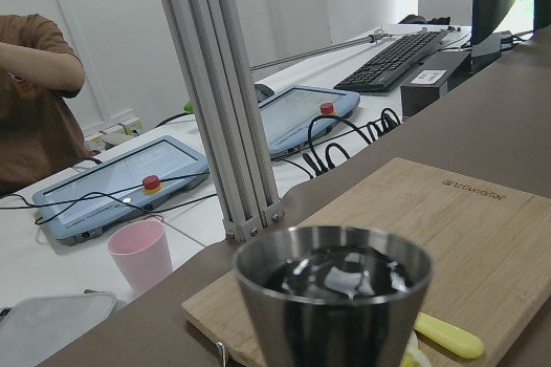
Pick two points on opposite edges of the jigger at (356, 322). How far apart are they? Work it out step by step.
Real size ≈ 3.7 cm
Edge pixels: (251, 322), (414, 322)
Size in pixels = 414 - 251 = 163 px
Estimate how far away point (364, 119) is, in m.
1.04
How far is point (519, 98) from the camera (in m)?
0.75
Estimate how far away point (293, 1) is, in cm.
243.3
